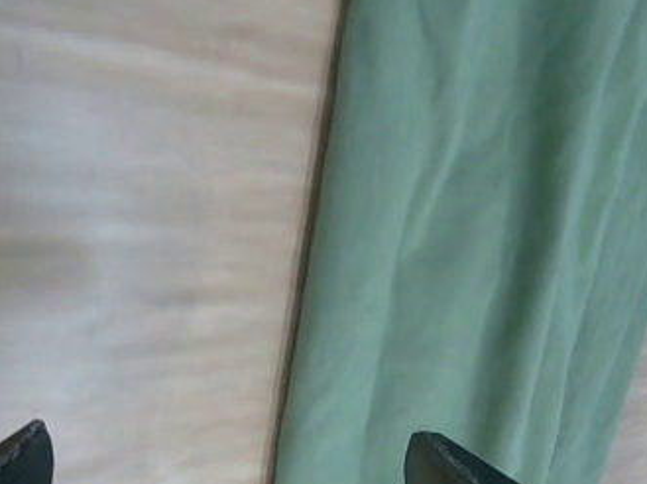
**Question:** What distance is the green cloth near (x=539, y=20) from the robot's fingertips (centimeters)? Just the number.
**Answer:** 18.8

